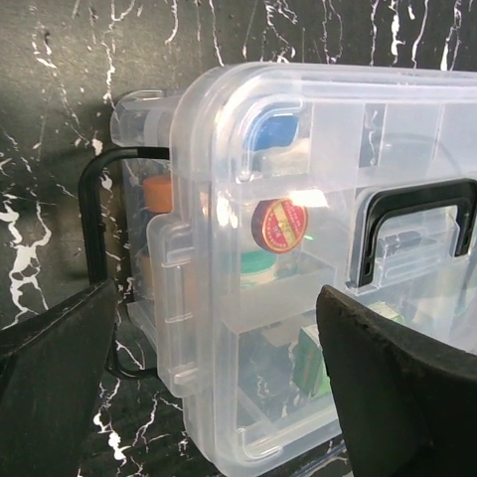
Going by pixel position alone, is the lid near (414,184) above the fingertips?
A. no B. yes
B. yes
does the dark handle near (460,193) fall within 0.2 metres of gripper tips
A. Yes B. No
A. Yes
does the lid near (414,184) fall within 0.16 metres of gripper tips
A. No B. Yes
B. Yes
